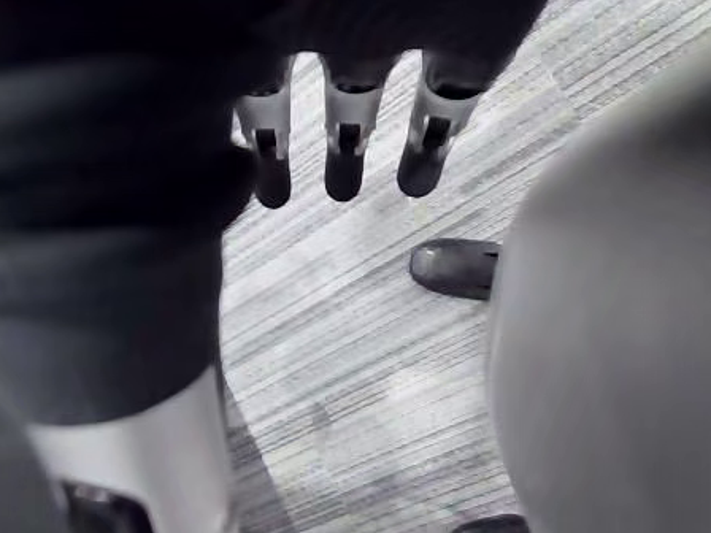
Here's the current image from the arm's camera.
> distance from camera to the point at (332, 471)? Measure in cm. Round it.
Roughly 68 cm.
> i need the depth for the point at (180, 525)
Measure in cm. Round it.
Approximately 8 cm.
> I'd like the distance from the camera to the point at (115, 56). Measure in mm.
Looks like 44 mm.
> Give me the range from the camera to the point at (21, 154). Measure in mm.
Its depth is about 45 mm.
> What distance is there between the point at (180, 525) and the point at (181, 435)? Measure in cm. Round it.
It comes to 2 cm.
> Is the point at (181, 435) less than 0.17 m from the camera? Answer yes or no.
yes
